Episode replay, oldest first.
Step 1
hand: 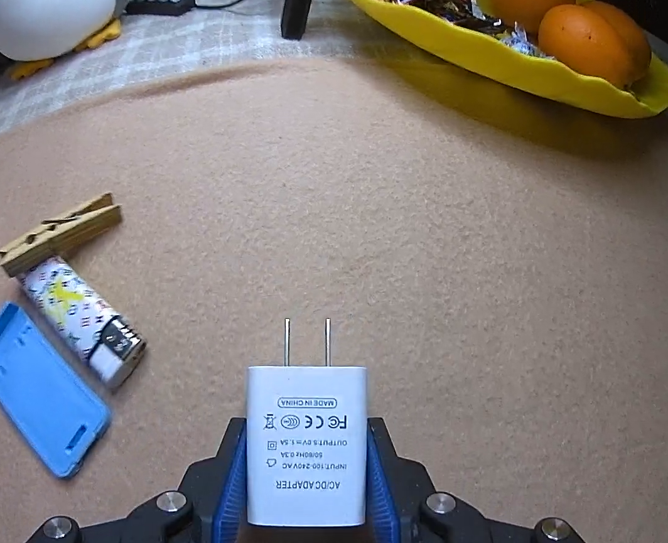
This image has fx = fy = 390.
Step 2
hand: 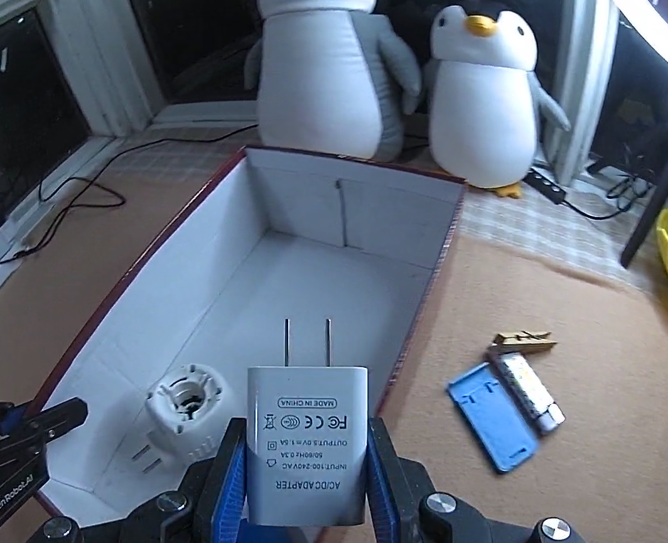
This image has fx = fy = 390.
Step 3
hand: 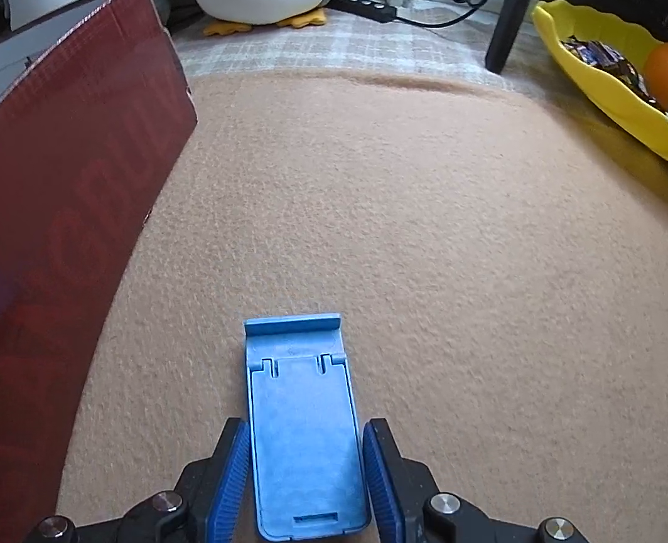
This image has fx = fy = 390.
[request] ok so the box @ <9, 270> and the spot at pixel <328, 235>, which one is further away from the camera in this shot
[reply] the spot at pixel <328, 235>
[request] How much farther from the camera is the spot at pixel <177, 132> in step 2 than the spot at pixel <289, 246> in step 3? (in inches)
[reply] 17.1 inches
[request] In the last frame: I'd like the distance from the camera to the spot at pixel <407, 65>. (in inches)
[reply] 9.7 inches
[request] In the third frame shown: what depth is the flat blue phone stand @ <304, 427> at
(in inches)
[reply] 4.5 inches
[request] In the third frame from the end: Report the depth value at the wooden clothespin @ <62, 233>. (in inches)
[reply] 5.3 inches
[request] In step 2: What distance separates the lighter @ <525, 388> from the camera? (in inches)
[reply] 9.9 inches
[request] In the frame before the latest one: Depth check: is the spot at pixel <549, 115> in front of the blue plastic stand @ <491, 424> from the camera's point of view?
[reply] no
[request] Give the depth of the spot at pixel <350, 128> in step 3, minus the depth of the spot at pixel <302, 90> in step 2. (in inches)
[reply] -7.0 inches
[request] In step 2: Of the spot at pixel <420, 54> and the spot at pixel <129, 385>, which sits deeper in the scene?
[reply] the spot at pixel <420, 54>
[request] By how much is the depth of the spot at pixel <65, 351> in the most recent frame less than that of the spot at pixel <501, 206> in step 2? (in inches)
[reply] 10.9 inches
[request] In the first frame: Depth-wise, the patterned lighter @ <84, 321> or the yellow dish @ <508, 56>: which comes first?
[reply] the patterned lighter
